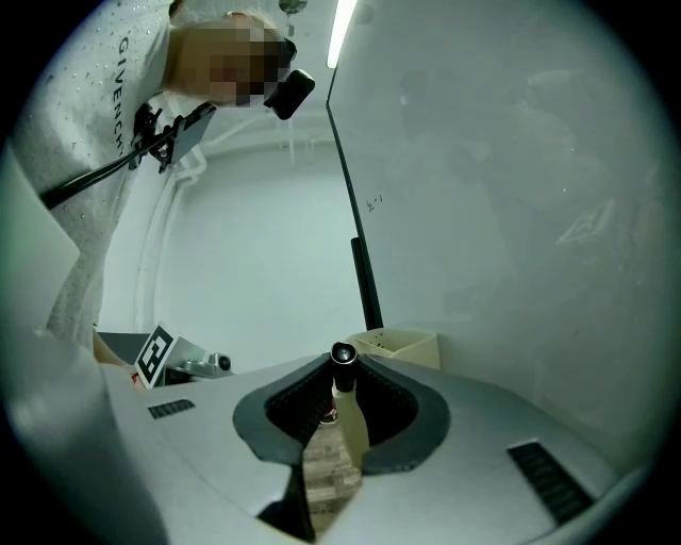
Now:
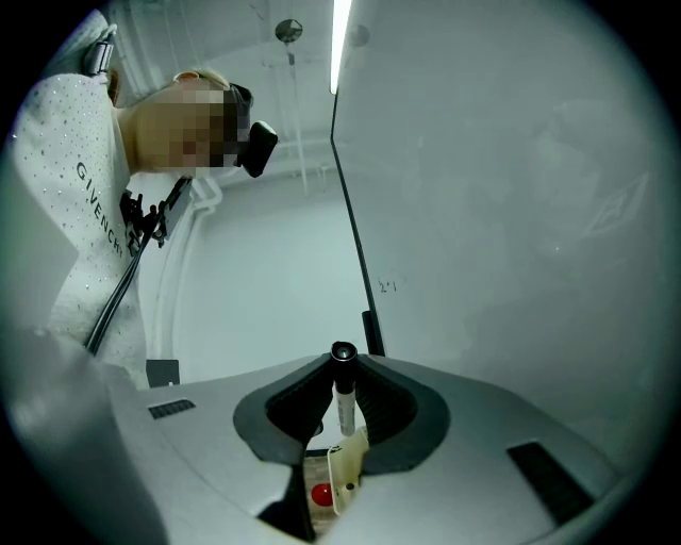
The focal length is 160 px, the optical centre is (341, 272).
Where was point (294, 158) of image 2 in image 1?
[282, 128]
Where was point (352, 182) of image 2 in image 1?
[347, 135]
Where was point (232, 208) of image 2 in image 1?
[217, 178]
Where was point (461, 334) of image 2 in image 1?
[433, 202]
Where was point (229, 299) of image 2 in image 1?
[212, 270]
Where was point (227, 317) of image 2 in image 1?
[210, 288]
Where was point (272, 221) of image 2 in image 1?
[258, 192]
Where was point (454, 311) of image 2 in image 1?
[426, 188]
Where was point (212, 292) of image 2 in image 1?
[194, 263]
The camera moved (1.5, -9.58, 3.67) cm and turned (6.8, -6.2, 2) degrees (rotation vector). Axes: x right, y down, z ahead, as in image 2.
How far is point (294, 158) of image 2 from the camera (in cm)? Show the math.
Same point in image 1: (282, 128)
Lens distortion: too large to triangulate
Depth ≈ 196.1 cm
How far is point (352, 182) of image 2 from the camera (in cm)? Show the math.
Same point in image 1: (347, 135)
Lens distortion: too large to triangulate
Depth ≈ 30.1 cm
